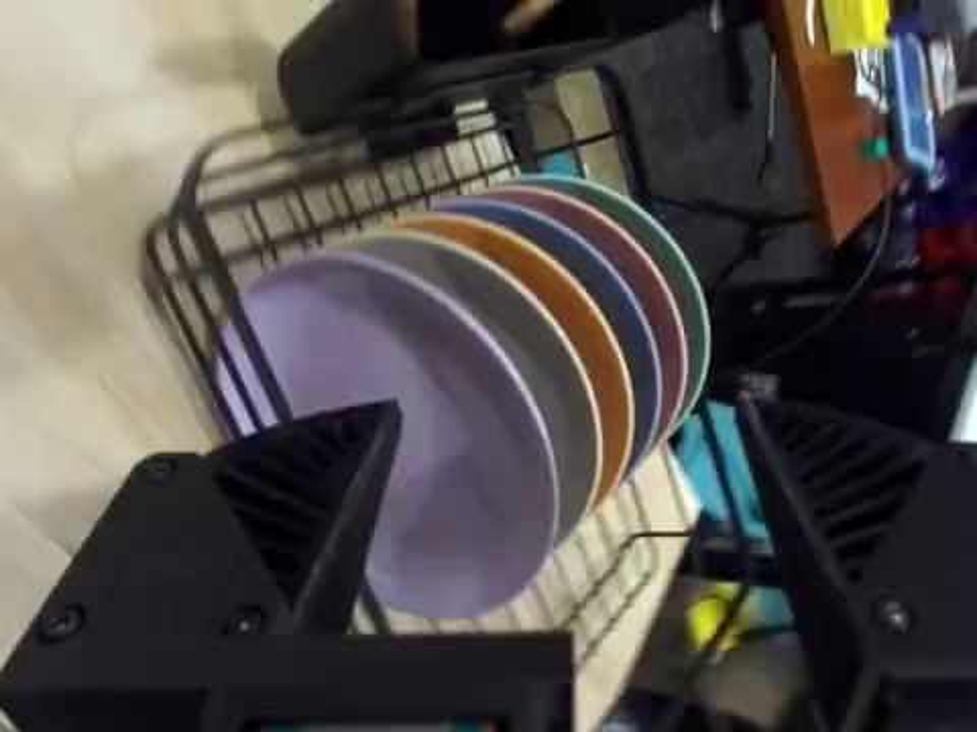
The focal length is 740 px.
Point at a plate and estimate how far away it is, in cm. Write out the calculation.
Position in the image: (371, 338)
Opposite edges: (342, 252), (504, 603)
Span in the image = √((504 - 342)² + (603 - 252)²) = 387 px
Physical span ≈ 15.6 cm
Distance = focal length × physical span / span in the image = 740 × 15.6 / 387 = 29.8 cm
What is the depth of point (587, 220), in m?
0.354
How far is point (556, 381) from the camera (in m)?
0.314
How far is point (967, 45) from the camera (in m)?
2.691
